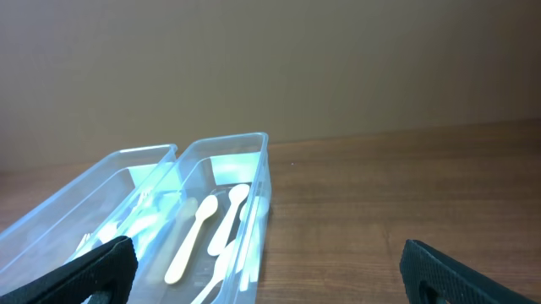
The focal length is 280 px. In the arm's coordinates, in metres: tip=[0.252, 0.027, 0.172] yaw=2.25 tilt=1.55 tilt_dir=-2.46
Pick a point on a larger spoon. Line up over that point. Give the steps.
Larger spoon: pixel (239, 191)
Where the gripper would land: below the picture
Offset right in the picture ≈ -0.080 m
Offset up in the picture ≈ 0.319 m
Picture right, in the arm's axes = (cos(yaw), sin(yaw)) = (cos(2.25), sin(2.25)) = (-0.628, 0.778)
Picture up, in the arm's axes = (-sin(yaw), cos(yaw)) = (-0.778, -0.628)
Move = offset right * picture right + offset up * picture up = -0.080 * (-0.628, 0.778) + 0.319 * (-0.778, -0.628) = (-0.198, -0.263) m
Goal = tip + move = (0.252, 0.027) + (-0.198, -0.263) = (0.054, -0.236) m
Length of the move = sqrt((-0.198)^2 + (-0.263)^2) = 0.329 m
Lined up already (within 0.02 m)? 0.329 >= 0.02, so no
